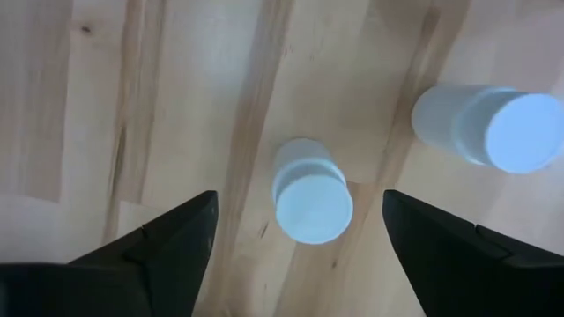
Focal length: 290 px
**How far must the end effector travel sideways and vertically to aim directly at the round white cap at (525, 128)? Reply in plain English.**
93 mm right and 25 mm up, roughly.

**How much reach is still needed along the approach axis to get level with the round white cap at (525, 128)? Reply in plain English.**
20 mm.

